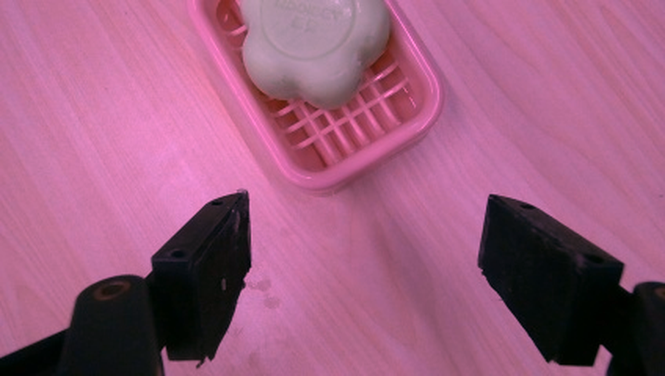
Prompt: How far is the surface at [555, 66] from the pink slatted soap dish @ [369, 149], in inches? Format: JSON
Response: {"result_in": 4.6}

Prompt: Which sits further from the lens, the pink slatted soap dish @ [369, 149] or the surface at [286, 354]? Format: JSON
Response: {"result": "surface at [286, 354]"}

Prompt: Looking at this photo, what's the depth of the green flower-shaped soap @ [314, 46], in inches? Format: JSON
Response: {"result_in": 5.3}

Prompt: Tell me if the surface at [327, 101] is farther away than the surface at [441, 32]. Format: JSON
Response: {"result": false}

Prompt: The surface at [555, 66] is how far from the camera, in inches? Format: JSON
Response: {"result_in": 7.1}

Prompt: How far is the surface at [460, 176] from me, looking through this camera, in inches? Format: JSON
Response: {"result_in": 7.2}

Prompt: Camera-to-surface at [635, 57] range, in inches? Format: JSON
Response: {"result_in": 7.0}

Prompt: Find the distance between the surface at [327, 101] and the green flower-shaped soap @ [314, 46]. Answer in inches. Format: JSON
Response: {"result_in": 0.9}

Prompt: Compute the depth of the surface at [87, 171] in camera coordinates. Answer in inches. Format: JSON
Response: {"result_in": 7.6}

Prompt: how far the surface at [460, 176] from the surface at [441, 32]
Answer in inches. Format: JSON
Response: {"result_in": 3.1}

